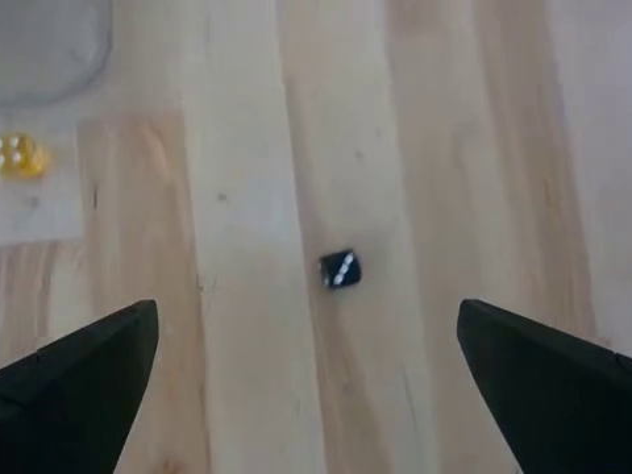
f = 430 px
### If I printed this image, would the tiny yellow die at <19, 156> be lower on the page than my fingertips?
nope

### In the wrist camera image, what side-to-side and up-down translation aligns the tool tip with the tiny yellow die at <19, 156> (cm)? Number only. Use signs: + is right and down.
(-10.9, -3.0)

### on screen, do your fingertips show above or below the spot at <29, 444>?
above

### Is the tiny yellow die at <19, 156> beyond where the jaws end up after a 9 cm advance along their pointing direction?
nope

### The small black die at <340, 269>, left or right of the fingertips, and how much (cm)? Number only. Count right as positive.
+1.6

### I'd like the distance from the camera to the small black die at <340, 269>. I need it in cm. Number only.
16.4

